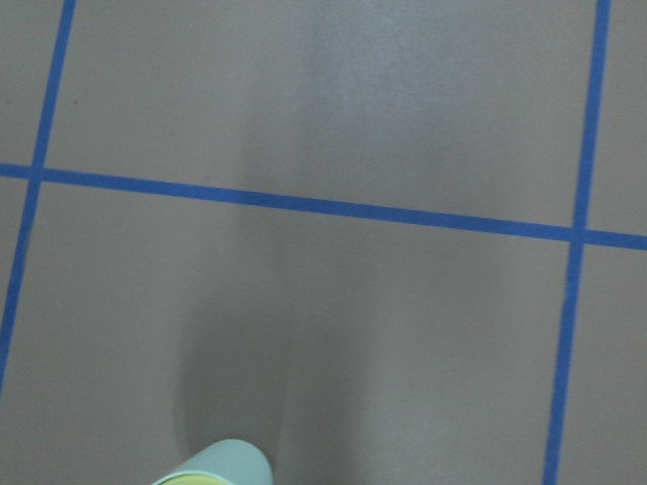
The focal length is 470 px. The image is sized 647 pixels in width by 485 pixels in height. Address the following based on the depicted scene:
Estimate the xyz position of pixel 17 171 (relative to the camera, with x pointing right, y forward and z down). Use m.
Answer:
(-0.232, 0.353, -0.053)

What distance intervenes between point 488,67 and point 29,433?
43.0 cm

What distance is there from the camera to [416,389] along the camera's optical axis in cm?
32.9

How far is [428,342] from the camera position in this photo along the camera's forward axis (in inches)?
13.02

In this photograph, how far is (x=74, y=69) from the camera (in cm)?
35.6

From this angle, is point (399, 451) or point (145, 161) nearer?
point (399, 451)

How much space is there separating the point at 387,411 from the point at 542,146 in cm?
22.0

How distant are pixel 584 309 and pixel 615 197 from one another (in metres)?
0.083

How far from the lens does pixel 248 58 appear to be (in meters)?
0.350

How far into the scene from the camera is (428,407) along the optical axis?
1.076 feet

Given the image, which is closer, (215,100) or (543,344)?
(543,344)

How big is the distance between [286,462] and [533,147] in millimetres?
286

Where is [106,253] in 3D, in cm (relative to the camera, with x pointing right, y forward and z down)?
(-16.1, 34.5, 0.9)

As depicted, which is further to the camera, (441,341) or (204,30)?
(204,30)

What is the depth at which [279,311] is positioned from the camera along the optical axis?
0.337 m

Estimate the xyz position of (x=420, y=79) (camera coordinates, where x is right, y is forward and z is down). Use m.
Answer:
(0.071, 0.343, -0.119)

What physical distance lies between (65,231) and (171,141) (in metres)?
0.104

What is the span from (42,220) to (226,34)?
0.645ft

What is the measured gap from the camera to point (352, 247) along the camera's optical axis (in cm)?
33.7

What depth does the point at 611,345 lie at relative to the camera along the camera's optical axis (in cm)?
32.5

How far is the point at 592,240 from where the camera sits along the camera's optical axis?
33.0cm
